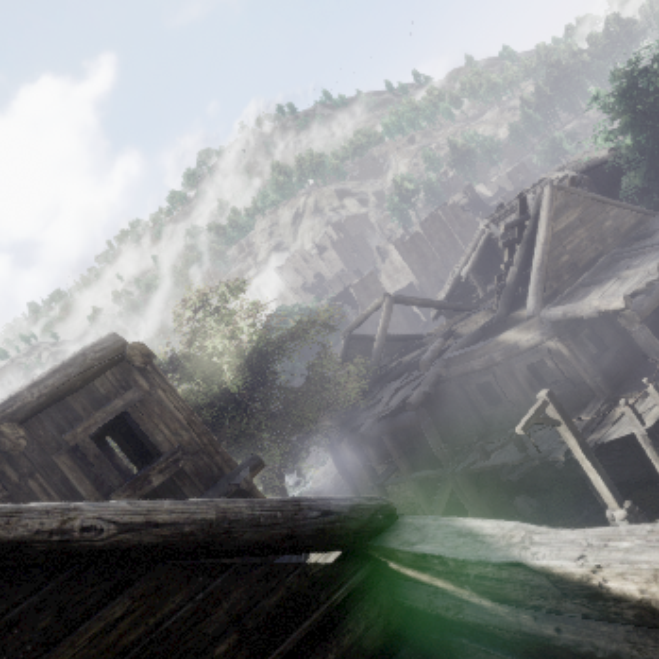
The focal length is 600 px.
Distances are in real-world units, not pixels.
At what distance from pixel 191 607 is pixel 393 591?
5.71ft

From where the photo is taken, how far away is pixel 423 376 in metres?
22.7

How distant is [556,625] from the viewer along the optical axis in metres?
3.61

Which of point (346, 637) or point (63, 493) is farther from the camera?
point (63, 493)

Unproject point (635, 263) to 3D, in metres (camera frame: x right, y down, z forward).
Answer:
(9.29, -1.85, 20.21)

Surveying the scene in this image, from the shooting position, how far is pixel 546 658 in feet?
13.3

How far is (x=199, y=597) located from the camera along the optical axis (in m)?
4.11

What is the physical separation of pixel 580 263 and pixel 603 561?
19730 millimetres

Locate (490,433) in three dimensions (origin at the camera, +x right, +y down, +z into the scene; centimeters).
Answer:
(567, 387, 2219)

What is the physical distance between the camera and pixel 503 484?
2286 cm

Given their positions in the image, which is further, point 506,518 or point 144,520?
point 506,518

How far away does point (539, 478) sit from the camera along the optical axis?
2168 cm

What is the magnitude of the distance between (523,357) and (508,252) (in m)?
4.35

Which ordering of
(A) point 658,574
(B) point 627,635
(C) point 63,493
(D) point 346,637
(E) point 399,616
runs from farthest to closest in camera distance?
1. (C) point 63,493
2. (E) point 399,616
3. (D) point 346,637
4. (B) point 627,635
5. (A) point 658,574

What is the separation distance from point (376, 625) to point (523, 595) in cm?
155

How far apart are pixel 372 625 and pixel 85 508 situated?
2510mm

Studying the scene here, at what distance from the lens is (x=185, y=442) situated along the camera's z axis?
9.27 m

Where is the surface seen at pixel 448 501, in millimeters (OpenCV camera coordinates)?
(4285, 6416, 22163)

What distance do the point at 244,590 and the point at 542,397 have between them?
1250cm

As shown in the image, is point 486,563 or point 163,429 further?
point 163,429

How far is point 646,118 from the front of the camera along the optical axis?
31.7 m

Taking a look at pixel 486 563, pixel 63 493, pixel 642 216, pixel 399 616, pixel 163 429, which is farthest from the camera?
pixel 642 216

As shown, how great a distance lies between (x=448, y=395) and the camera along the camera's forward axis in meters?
23.2
